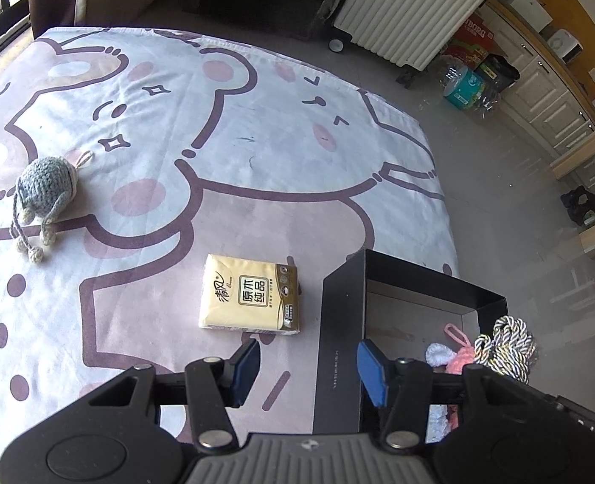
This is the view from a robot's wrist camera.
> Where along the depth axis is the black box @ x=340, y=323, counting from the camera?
23.6 centimetres or so.
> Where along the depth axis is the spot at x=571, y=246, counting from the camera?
109.3 centimetres or so.
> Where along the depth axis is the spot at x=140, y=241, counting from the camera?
24.2 centimetres or so.
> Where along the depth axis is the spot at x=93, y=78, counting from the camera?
30.6 centimetres or so.
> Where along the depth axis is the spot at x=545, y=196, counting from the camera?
115.7 centimetres or so.
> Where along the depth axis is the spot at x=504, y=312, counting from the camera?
28.3 centimetres or so.
